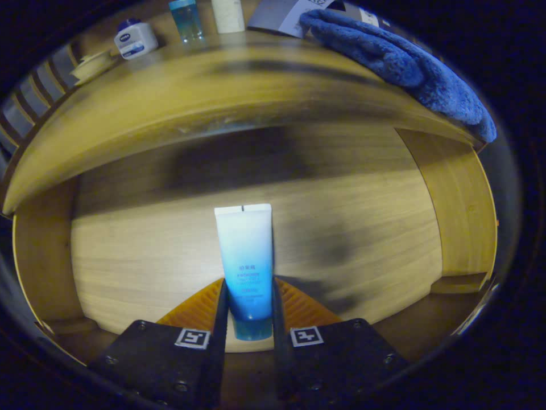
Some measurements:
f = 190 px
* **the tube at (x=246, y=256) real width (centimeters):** 3.6
